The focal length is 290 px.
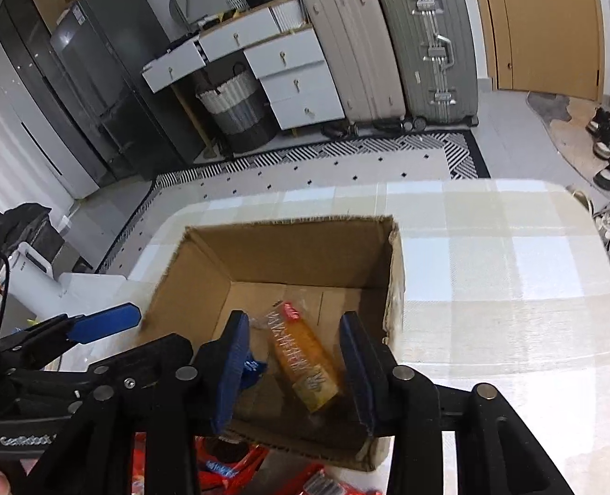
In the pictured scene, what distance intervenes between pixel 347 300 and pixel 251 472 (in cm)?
19.2

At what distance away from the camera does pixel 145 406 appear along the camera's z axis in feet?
0.20

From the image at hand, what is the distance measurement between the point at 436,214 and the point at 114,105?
7.366 feet

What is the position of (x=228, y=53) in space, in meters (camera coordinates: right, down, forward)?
(-0.396, -1.031, 1.228)

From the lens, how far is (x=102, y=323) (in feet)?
0.51

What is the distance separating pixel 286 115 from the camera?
1.53 m

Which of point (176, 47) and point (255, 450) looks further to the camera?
point (176, 47)

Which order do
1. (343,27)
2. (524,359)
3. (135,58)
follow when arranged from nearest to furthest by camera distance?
(524,359)
(343,27)
(135,58)

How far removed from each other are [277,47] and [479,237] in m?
1.37

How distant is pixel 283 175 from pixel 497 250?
1264mm

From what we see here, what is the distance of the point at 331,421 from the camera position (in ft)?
0.70

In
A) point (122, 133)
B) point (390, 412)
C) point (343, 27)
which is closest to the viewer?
point (390, 412)

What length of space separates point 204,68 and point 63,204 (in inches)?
107.00

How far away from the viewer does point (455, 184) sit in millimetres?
346

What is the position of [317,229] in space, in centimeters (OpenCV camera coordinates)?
(1.1, -1.5, 23.6)

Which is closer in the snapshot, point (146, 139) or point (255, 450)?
point (255, 450)

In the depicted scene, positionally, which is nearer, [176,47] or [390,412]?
[390,412]

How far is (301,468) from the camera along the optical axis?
19.6 centimetres

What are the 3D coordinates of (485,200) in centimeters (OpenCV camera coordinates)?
(23.4, -6.0, 31.3)

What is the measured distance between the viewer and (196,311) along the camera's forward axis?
0.28 meters

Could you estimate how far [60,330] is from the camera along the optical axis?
0.12 meters

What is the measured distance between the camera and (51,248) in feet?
4.10

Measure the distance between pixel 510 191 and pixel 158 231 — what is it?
2.029 ft
